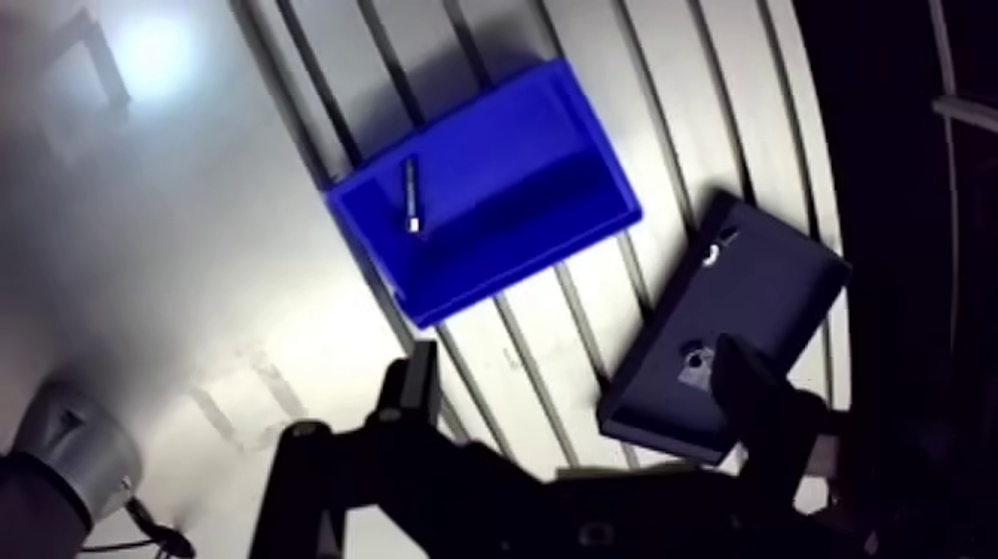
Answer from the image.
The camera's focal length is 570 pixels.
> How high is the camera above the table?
37.0 centimetres
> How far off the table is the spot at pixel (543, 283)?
0.0 centimetres
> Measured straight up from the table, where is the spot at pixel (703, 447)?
2.5 centimetres
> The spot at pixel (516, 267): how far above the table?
6.3 centimetres
